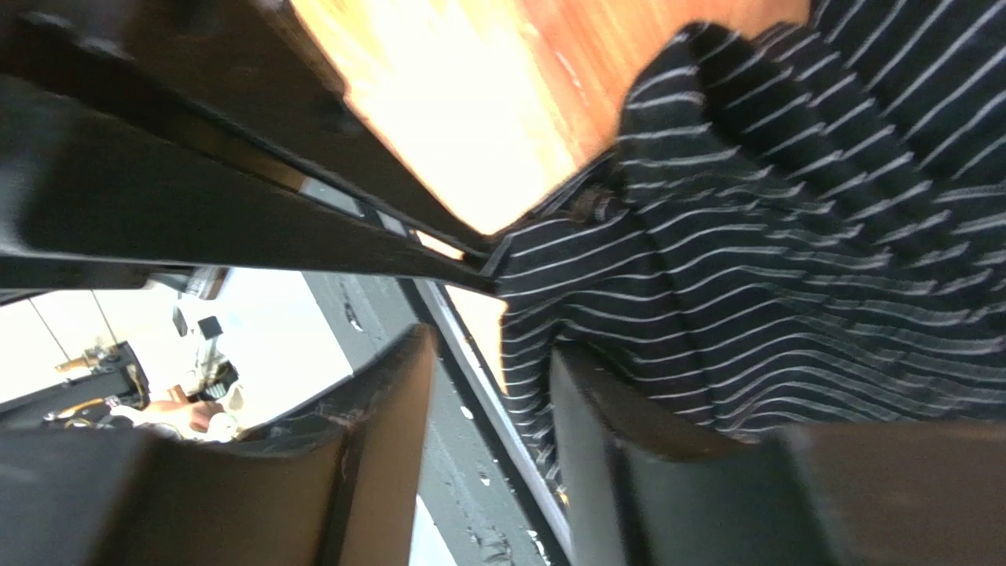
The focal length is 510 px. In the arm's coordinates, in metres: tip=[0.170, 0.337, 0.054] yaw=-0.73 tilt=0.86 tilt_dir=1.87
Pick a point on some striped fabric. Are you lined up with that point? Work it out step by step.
Striped fabric: at (770, 270)
Spot straight below the gripper: (573, 295)
Error right in the picture ≈ 0.061 m
Error up in the picture ≈ 0.036 m
Picture right, in the arm's axes = (cos(yaw), sin(yaw)) = (cos(-0.73), sin(-0.73)) = (0.745, -0.667)
Picture up, in the arm's axes = (-sin(yaw), cos(yaw)) = (0.667, 0.745)
Move = error right * picture right + error up * picture up = 0.061 * (0.745, -0.667) + 0.036 * (0.667, 0.745) = (0.069, -0.014) m
New position = tip + move = (0.170, 0.337) + (0.069, -0.014) = (0.239, 0.323) m
Distance to move = sqrt(0.069^2 + (-0.014)^2) = 0.070 m
Lined up (within 0.02 m)? 0.070 >= 0.02, so no
